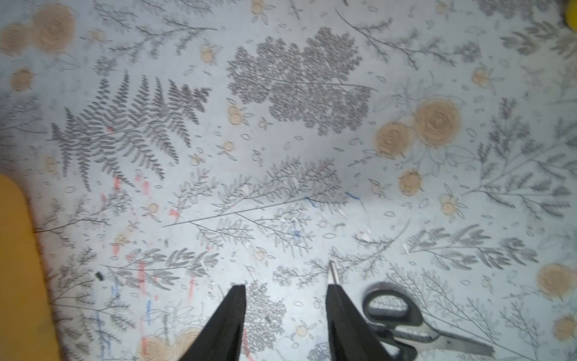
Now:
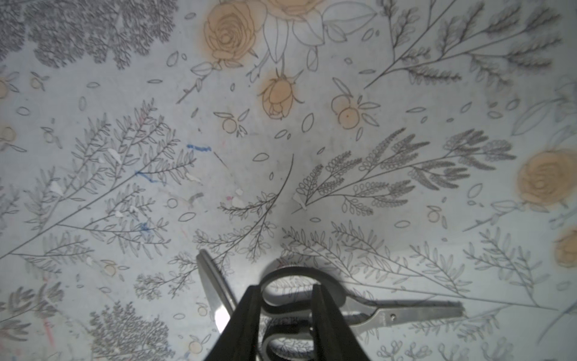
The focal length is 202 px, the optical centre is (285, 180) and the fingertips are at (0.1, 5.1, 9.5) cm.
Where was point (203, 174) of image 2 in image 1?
[349, 212]
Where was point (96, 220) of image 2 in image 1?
[264, 219]
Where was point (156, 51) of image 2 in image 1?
[345, 133]
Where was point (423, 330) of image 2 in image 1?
[464, 360]
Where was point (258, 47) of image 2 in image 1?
[406, 153]
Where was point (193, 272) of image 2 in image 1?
[320, 274]
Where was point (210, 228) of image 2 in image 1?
[342, 248]
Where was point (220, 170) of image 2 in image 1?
[361, 213]
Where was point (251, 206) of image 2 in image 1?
[374, 242]
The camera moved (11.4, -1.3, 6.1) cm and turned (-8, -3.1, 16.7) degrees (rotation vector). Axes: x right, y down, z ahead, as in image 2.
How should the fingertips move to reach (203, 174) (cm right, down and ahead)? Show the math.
Same point in image 1: (349, 212)
Lens distortion: small
Corrected for the turn = (349, 212) rotated by (8, 3.1, -16.7) degrees = (363, 163)
Disparity in x = 363 - 203 = 160 px
Pixels from centre = 363 - 285 = 78 px
Depth = (focal length · move right - pixels from centre · move ahead) / disparity = (202 · 11.4 - 78 · 6.1) / 160 = (2302.8 - 475.8) / 160 = 1827 / 160 = 11.4 cm
Right of the camera = (x - centre x) · depth / focal length = (203 - 285) · 11.4 / 202 = -4.6 cm
Down from the camera = (y - centre y) · depth / focal length = (174 - 180) · 11.4 / 202 = -0.3 cm
Offset = (right, down, depth) - fingertips = (-4.6, -0.3, 11.4) - (0.1, 5.1, 9.5) = (-4.7, -5.4, 1.9) cm
Between the fingers? no
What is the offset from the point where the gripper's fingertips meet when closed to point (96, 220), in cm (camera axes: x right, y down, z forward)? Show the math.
Same point in image 1: (264, 219)
Lens distortion: small
Corrected for the turn = (264, 219) rotated by (8, 3.1, -16.7) degrees = (283, 193)
Disparity in x = 283 - 96 = 187 px
Pixels from centre = 283 - 285 = -2 px
Depth = (focal length · move right - pixels from centre · move ahead) / disparity = (202 · 11.4 - (-2) · 6.1) / 187 = (2302.8 - (-12.2)) / 187 = 2315 / 187 = 12.4 cm
Right of the camera ≈ -11.7 cm
Down from the camera ≈ 2.3 cm
Offset = (right, down, depth) - fingertips = (-11.7, 2.3, 12.4) - (0.1, 5.1, 9.5) = (-11.8, -2.8, 2.9) cm
Between the fingers? no
